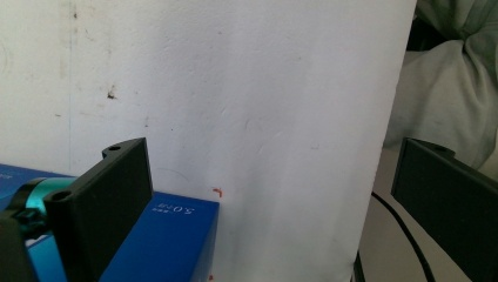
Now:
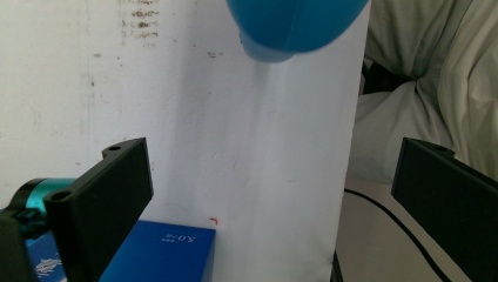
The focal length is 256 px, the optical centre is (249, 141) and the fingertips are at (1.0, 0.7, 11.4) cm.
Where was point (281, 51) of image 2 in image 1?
out of view
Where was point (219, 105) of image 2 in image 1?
[230, 48]
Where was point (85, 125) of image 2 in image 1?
[66, 67]
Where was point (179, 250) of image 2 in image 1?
[173, 223]
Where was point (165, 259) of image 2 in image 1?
[154, 231]
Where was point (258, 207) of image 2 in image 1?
[272, 178]
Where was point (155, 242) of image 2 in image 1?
[146, 213]
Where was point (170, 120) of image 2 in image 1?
[170, 65]
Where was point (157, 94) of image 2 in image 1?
[155, 32]
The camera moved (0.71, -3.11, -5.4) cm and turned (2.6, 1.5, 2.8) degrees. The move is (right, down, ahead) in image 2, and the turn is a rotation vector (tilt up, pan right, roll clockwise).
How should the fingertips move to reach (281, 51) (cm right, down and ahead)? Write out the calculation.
In image 1: out of view, so can't triangulate
Depth by eye ≈ 11.2 cm
Right of the camera = (x − centre x) × depth ÷ focal length = (281 − 249) × 11.2 ÷ 256 = 1.4 cm
Down from the camera = (y − centre y) × depth ÷ focal length = (51 − 141) × 11.2 ÷ 256 = -3.9 cm
From the fingertips = (right, down, depth) − fingertips = (1.4, -3.9, 11.2) − (1.0, 0.7, 11.4) = (0.4, -4.6, -0.2) cm
Between the fingers? no
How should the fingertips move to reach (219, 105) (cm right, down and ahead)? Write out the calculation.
In image 1: (230, 48)
Lens distortion: small
With the camera's turn undone = (230, 48) rotated by (-2.6, -1.5, -2.8) degrees = (219, 62)
Disparity in y = 62 − 105 = -43 px
Pixels from centre = 62 − 141 = -79 px
Depth = (focal length × move down − pixels from centre × move ahead) ÷ disparity = (256 × (-3.11) − (-79) × (-5.4)) ÷ (-43) = (-796.16 − 426.6) ÷ (-43) = -1222.76 ÷ (-43) = 28.4 cm
Right of the camera = (x − centre x) × depth ÷ focal length = (219 − 249) × 28.4 ÷ 256 = -3.3 cm
Down from the camera = (y − centre y) × depth ÷ focal length = (105 − 141) × 28.4 ÷ 256 = -4.0 cm
From the fingertips = (right, down, depth) − fingertips = (-3.3, -4.0, 28.4) − (1.0, 0.7, 11.4) = (-4.3, -4.7, 17.0) cm
Between the fingers? no
